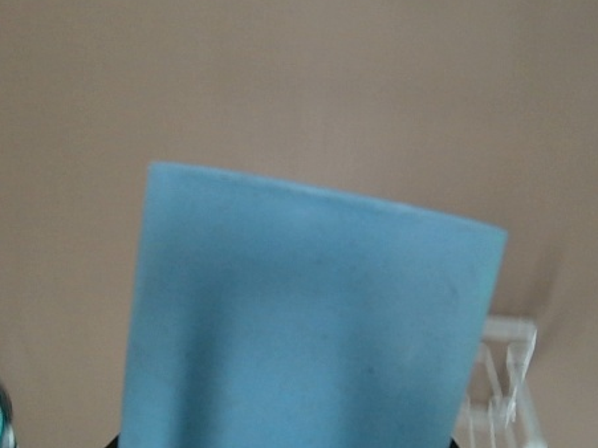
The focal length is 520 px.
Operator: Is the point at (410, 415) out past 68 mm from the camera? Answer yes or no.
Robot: Yes.
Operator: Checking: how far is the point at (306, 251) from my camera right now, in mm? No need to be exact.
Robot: 87 mm.
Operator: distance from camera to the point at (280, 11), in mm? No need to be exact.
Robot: 418 mm.
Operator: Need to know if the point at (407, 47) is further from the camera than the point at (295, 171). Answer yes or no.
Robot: No.
